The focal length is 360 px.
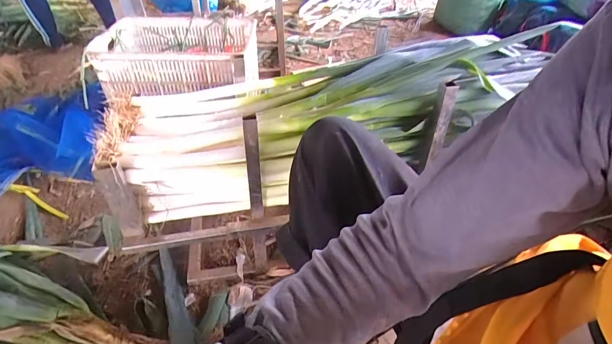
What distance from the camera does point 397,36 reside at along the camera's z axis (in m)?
2.476

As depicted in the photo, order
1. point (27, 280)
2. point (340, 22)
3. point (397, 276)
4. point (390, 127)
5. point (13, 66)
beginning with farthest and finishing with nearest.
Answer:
point (340, 22), point (13, 66), point (27, 280), point (390, 127), point (397, 276)

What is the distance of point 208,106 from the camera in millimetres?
849

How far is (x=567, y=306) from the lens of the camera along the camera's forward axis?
13.74 inches

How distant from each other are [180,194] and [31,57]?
188.2 cm

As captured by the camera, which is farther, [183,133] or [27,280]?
[27,280]

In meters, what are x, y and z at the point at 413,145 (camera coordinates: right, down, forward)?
(0.217, -0.054, 0.723)

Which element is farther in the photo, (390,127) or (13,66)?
(13,66)

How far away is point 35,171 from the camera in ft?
3.795

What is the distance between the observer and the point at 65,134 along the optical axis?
1158 mm

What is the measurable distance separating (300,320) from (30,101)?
61.08 inches

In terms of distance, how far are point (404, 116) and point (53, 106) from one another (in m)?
1.405

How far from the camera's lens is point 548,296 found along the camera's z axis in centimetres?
36.7

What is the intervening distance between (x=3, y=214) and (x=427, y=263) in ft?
3.883

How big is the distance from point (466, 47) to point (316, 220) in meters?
0.495

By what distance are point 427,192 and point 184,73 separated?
1.108 meters

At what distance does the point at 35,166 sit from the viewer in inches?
45.59

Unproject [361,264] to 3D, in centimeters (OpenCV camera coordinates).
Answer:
(5.0, 8.3, 32.3)

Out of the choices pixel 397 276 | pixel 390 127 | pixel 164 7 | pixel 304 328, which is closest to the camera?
pixel 304 328

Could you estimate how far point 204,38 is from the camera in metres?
1.579

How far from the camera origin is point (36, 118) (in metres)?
1.332

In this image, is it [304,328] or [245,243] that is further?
[245,243]

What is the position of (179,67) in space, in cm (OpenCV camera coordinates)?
(-42.5, -35.1, 120.9)
